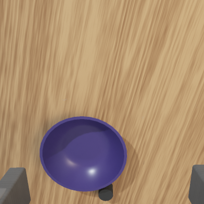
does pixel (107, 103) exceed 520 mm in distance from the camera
no

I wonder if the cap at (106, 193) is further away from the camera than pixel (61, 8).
yes

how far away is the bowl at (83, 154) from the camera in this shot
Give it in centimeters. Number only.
23.2

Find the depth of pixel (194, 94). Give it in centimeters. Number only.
21.0

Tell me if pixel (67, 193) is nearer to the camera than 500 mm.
yes

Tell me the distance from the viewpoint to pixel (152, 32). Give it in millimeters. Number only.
192

